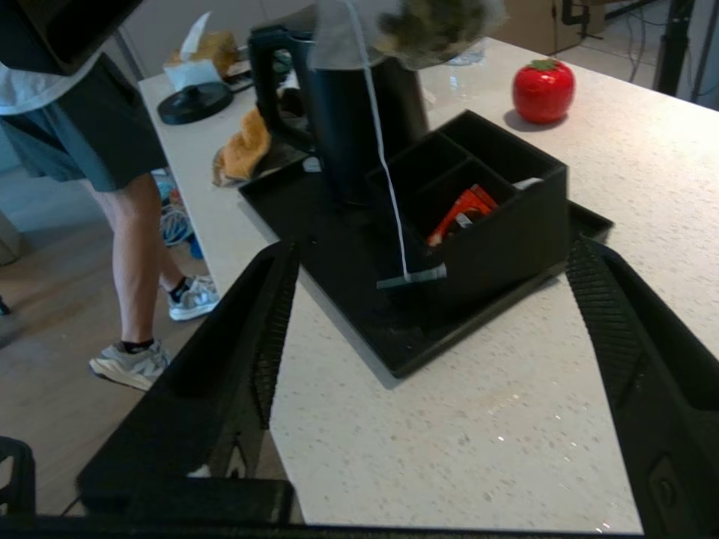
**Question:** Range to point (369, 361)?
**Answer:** Around 391 mm.

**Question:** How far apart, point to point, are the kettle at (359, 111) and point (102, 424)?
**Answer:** Around 1417 mm.

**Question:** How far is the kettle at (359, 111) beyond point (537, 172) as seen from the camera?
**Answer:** Around 105 mm.

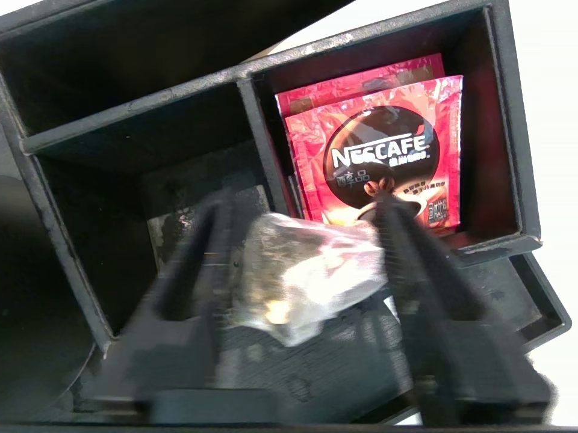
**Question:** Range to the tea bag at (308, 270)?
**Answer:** Around 127 mm.

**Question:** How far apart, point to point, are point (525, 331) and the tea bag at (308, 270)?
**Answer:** Around 147 mm.

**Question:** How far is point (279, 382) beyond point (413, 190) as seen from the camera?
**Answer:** Around 42 mm.

